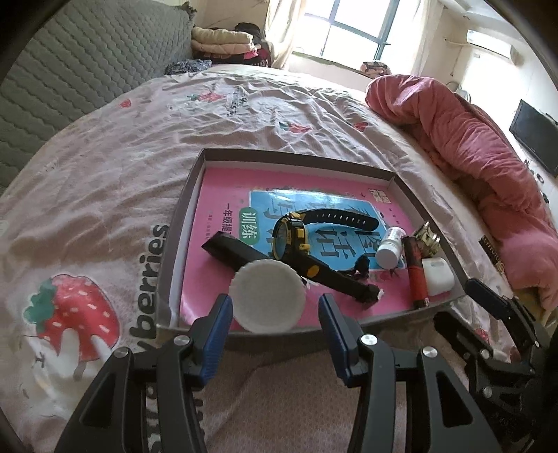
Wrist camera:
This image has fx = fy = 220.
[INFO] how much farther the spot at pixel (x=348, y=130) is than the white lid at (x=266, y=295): 37.7 cm.
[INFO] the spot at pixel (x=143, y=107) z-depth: 37.5 cm.
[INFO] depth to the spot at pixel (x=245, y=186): 25.1 cm.
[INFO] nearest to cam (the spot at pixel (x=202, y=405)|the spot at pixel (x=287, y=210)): The spot at pixel (x=202, y=405).
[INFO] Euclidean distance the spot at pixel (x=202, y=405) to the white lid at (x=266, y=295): 8.9 cm.
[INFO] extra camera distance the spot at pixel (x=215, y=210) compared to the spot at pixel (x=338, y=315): 12.1 cm.
